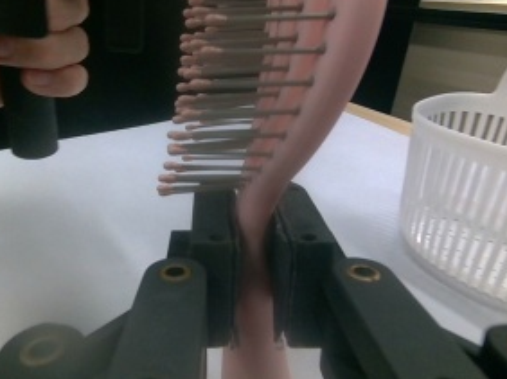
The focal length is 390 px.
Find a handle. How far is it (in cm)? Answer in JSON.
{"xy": [29, 108], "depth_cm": 19.0}
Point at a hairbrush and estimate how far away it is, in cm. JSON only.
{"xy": [302, 70], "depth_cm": 7.1}
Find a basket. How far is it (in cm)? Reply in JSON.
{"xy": [498, 212], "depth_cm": 20.9}
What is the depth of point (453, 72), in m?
1.406
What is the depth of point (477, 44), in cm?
131.4
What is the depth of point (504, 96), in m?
0.268
